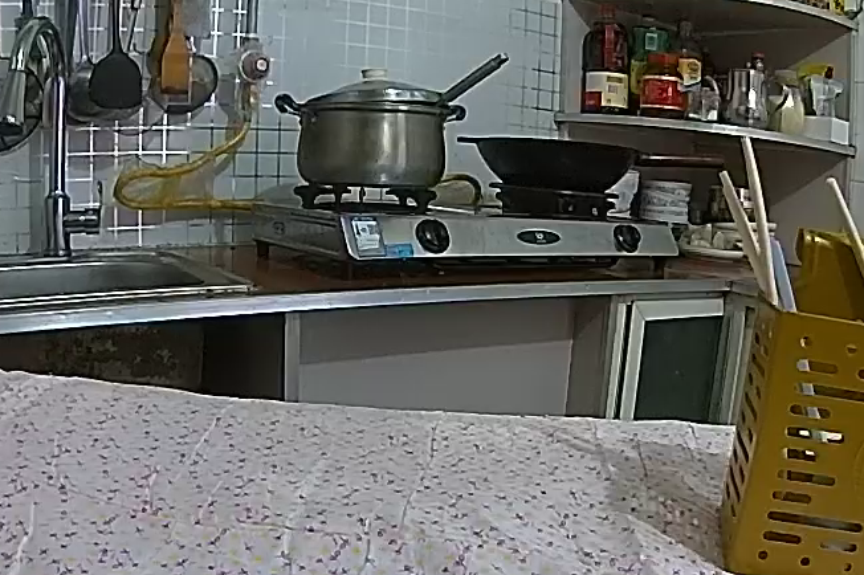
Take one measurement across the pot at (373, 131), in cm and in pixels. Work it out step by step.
Physical size ≈ 17.7 cm
Edge pixels: (390, 78), (401, 188)
Size in pixels = √((401 - 390)² + (188 - 78)²) = 111 px
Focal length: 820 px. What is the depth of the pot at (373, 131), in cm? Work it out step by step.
Depth = focal length · physical size / size in pixels = 820 · 17.7 / 111 = 130.8 cm
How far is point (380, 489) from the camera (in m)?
0.437
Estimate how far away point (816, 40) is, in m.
1.676
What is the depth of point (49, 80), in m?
1.228
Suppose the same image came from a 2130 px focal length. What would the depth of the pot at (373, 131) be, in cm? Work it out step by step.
Depth = focal length · physical size / size in pixels = 2130 · 17.7 / 111 = 339.6 cm
